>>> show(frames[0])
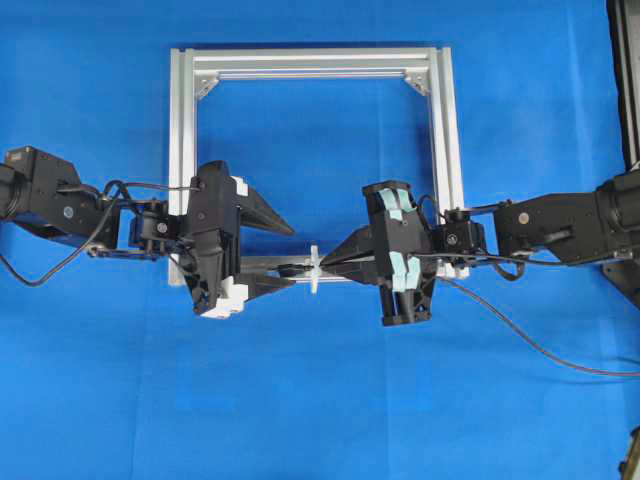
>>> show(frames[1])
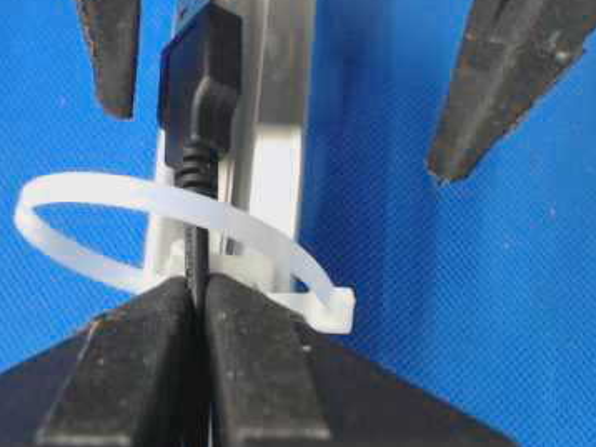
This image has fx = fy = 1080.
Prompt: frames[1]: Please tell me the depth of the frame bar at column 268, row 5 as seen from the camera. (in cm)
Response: 23cm

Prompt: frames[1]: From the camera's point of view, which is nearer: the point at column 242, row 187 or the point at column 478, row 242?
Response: the point at column 242, row 187

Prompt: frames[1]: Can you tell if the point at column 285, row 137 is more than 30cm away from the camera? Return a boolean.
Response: false

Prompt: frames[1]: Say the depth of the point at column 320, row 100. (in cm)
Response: 26cm

